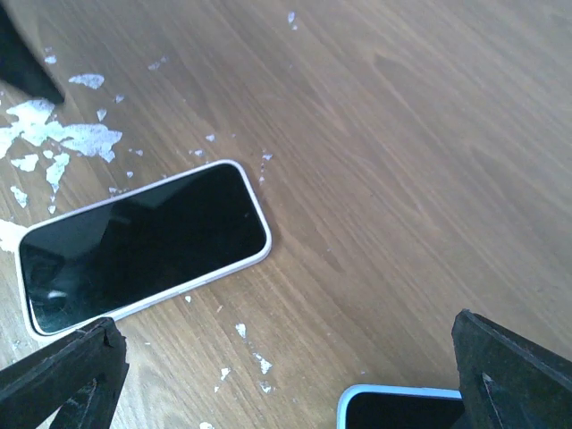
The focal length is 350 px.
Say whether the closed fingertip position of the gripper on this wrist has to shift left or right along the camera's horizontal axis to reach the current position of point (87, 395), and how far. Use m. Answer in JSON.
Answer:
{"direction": "left", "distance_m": 0.048}

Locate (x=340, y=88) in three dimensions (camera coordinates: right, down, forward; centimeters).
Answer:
(4.2, -10.2, 28.0)

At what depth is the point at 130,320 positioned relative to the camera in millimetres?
213

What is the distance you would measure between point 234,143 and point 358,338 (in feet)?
0.523

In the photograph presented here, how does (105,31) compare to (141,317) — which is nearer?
(141,317)

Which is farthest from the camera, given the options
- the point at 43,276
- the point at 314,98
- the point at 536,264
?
the point at 314,98

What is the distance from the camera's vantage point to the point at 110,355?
0.290ft

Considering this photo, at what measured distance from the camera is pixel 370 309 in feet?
0.722

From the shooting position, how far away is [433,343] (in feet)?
0.701

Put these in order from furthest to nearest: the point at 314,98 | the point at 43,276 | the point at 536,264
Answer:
the point at 314,98, the point at 536,264, the point at 43,276

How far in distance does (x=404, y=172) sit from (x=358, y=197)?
40mm

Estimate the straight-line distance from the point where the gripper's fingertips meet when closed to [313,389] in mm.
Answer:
128

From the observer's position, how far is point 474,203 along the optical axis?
0.248m

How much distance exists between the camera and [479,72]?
11.45 inches

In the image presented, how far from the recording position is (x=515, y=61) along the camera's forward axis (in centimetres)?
29.7

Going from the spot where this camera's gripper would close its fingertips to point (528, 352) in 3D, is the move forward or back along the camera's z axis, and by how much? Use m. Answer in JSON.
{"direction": "back", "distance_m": 0.027}

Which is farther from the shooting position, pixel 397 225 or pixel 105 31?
pixel 105 31

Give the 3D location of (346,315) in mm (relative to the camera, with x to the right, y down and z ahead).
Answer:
(37, 62, 218)

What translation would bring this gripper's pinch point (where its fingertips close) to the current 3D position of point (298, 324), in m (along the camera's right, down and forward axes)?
(0.007, 0.034, 0.120)

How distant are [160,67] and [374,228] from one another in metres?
0.212

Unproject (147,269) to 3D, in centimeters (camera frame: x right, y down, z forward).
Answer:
(-8.7, 3.3, 21.5)

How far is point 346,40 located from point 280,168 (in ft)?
0.448

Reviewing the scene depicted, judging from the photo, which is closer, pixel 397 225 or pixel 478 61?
pixel 397 225

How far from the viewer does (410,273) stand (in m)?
0.229

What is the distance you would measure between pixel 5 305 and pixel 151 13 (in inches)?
9.99

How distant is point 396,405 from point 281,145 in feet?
0.599

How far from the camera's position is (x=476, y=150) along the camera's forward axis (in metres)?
0.264
